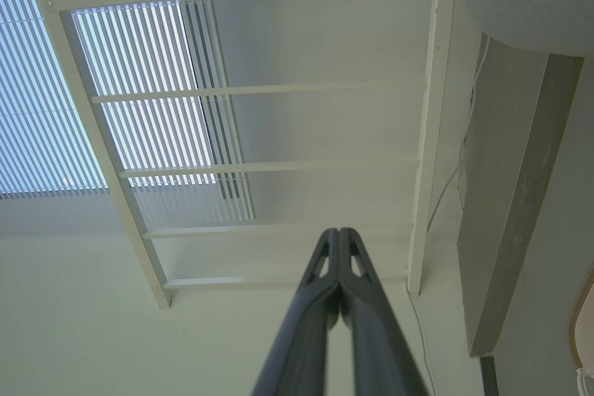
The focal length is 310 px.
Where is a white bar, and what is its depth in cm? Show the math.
Location: (378, 83)
Edges: (91, 98), (425, 83)
Size in pixels = sqrt((425 - 91)^2 + (98 - 83)^2) = 334 px
True size: about 82.2 cm
Depth = focal length * true size / size in pixels = 310 * 82.2 / 334 = 76.3 cm
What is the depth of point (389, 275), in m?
1.02
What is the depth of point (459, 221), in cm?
108.0
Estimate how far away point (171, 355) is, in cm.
101.7
